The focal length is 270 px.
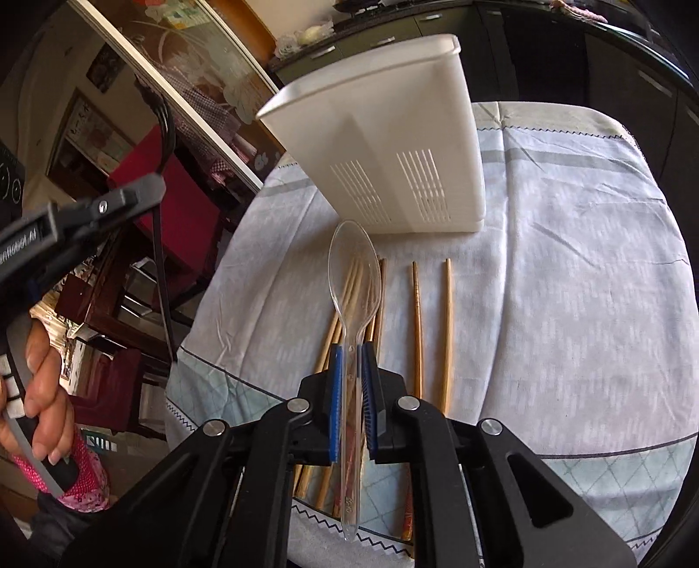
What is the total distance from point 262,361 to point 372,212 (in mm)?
182

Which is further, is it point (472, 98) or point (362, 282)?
point (472, 98)

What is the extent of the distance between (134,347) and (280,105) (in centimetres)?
153.7

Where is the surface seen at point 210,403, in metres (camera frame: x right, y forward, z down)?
(-0.159, 0.264, 0.133)

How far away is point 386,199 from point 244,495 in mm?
211

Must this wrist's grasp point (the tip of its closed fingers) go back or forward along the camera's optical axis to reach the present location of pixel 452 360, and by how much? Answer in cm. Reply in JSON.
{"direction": "forward", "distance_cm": 5.1}

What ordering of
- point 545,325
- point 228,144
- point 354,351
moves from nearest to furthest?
1. point 354,351
2. point 545,325
3. point 228,144

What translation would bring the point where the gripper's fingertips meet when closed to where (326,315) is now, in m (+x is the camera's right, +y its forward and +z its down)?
(-0.020, 0.121, -0.012)

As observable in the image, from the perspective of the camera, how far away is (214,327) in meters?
0.327

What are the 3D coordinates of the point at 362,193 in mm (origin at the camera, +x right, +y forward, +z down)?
(12, 211, -78)

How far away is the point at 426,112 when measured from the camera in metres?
0.125

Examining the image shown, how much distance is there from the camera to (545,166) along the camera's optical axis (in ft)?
0.674

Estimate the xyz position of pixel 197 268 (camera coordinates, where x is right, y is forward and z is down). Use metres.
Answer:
(-0.618, 0.992, -0.081)

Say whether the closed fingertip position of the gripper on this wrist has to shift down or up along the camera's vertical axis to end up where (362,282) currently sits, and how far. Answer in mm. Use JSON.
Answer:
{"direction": "up", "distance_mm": 40}

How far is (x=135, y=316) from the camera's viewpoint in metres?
2.323

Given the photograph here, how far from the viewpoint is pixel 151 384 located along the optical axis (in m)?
1.525

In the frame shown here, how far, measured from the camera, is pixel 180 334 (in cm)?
167.1

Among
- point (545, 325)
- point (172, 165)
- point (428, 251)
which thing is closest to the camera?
point (545, 325)

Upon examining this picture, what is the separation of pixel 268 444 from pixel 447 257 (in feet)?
0.660

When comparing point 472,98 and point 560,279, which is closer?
point 560,279

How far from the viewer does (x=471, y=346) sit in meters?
0.178

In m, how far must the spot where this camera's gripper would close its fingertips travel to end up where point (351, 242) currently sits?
0.064

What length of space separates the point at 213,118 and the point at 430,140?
1117 millimetres

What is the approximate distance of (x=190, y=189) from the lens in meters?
1.016

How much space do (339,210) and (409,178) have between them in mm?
81

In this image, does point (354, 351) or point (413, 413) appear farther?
point (354, 351)

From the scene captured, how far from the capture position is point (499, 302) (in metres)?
0.181
